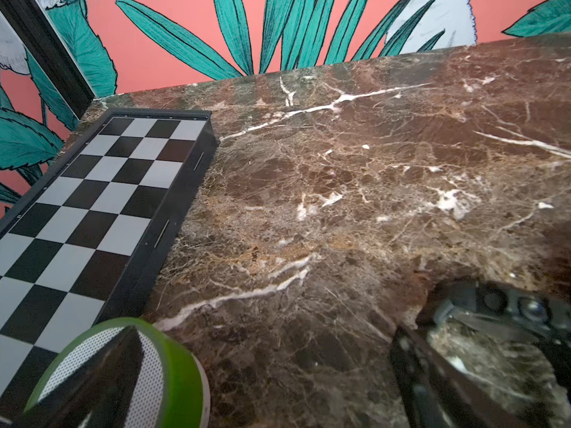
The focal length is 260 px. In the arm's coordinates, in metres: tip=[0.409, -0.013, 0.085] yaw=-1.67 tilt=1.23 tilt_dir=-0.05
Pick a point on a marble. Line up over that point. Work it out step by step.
Marble: pixel (398, 173)
Spot straight below the gripper: (280, 378)
Gap right in the image ≈ 0.114 m
Gap up in the image ≈ 0.141 m
Image right, in the arm's axes = (cos(yaw), sin(yaw)) = (cos(-1.67), sin(-1.67)) = (-0.099, -0.995)
Image up, in the arm's axes = (-sin(yaw), cos(yaw)) = (0.995, -0.099)
Move = gap right × image right + gap up × image up = 0.114 × (-0.099, -0.995) + 0.141 × (0.995, -0.099) = (0.129, -0.127) m
Goal = tip + move = (0.409, -0.013) + (0.129, -0.127) = (0.538, -0.140) m
Distance to move = √(0.129² + (-0.127)²) = 0.181 m
Lined up already (within 0.02 m)? 0.181 ≥ 0.02, so no
